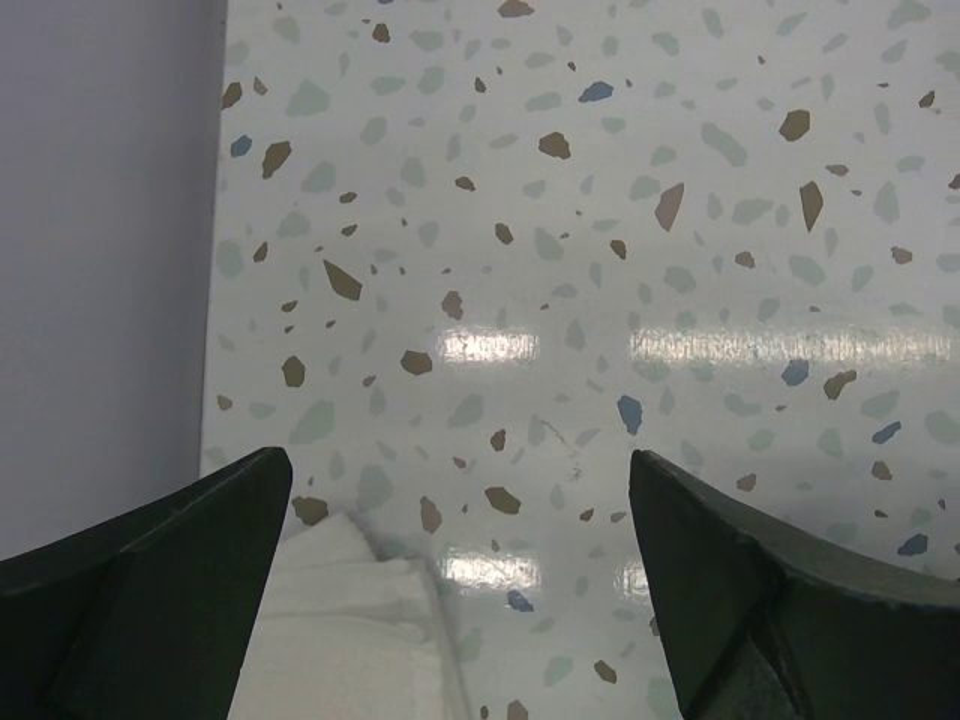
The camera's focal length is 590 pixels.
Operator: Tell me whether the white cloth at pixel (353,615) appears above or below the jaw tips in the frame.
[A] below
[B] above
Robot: A
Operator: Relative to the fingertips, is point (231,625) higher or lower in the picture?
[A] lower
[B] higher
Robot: A
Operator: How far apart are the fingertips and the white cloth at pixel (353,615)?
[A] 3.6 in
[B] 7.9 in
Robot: B
